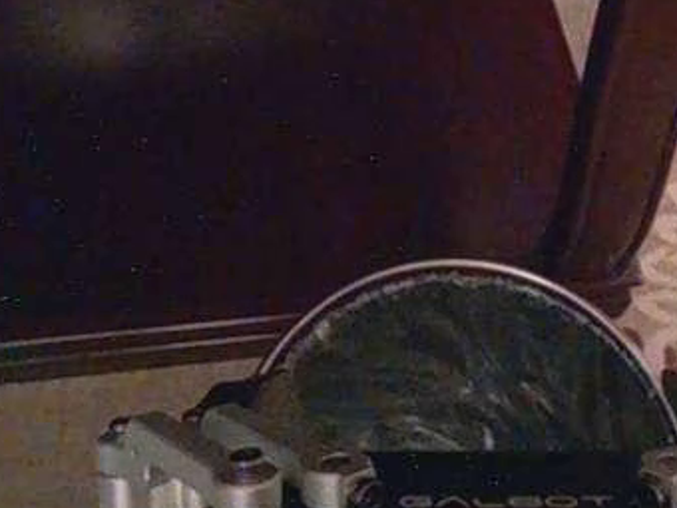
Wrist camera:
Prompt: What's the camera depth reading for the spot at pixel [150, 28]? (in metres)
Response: The photo places the spot at pixel [150, 28] at a depth of 0.732 m.

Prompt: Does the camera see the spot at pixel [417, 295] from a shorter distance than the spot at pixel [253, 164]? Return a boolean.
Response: true

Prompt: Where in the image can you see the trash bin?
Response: [468, 361]

